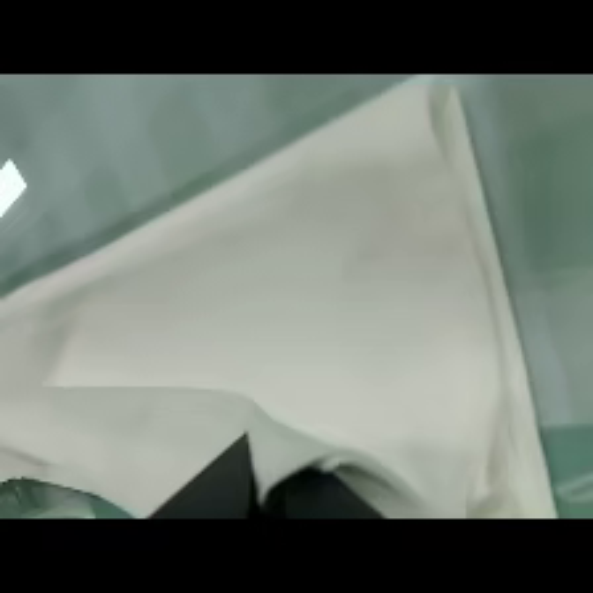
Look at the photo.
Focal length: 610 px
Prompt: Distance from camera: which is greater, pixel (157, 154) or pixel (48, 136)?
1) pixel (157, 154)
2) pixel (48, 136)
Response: 2

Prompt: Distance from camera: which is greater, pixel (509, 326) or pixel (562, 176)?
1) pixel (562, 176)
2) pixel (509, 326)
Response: 2

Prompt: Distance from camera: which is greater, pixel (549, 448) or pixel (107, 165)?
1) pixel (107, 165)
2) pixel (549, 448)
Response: 1

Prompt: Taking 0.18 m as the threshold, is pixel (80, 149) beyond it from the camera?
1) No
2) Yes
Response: 2

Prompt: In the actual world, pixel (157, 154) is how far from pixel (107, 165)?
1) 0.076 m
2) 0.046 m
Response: 2

